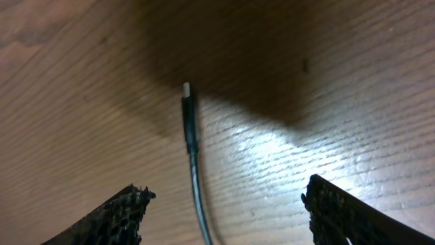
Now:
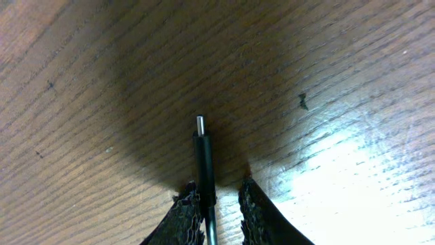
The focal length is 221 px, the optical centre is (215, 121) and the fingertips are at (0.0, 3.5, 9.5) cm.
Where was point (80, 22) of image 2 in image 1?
out of view
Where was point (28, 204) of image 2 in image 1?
[71, 142]
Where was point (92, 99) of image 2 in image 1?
[135, 54]
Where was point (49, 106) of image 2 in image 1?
[99, 58]
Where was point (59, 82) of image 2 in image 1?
[111, 38]
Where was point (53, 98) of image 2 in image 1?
[103, 51]
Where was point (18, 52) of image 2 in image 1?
[82, 10]
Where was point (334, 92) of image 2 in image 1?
[332, 60]
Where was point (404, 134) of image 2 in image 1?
[385, 99]
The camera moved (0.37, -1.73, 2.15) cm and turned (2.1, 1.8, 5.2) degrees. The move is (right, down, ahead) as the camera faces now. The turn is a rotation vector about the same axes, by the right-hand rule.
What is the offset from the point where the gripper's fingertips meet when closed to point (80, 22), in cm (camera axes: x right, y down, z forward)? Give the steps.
In image 1: out of view, so can't triangulate
Estimated depth ≈ 8.0 cm
Right of the camera = (x − centre x) × depth / focal length = (80 − 215) × 8.0 / 221 = -4.9 cm
Down from the camera = (y − centre y) × depth / focal length = (22 − 121) × 8.0 / 221 = -3.6 cm
Offset = (right, down, depth) − fingertips = (-4.9, -3.6, 8.0) − (0.0, 3.5, 9.5) = (-4.9, -7.1, -1.5) cm
If I closed now, would that point be between the fingertips? no
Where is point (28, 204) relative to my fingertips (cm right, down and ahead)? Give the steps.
In image 1: (71, 142)
Lens distortion: small
Corrected for the turn = (71, 142) rotated by (-2.1, -1.8, -5.2) degrees = (63, 164)
Shift in y = 164 − 204 = -40 px
Pixels from centre = 164 − 121 = 43 px
Depth = (focal length × move down − pixels from centre × move ahead) / shift = (221 × (-1.73) − 43 × 2.15) / (-40) = (-382.33 − 92.45) / (-40) = -474.78 / (-40) = 11.9 cm
Right of the camera = (x − centre x) × depth / focal length = (28 − 215) × 11.9 / 221 = -10.1 cm
Down from the camera = (y − centre y) × depth / focal length = (204 − 121) × 11.9 / 221 = 4.5 cm
Offset = (right, down, depth) − fingertips = (-10.1, 4.5, 11.9) − (0.0, 3.5, 9.5) = (-10.1, 1.0, 2.4) cm
If I closed now, would that point be between the fingertips? no
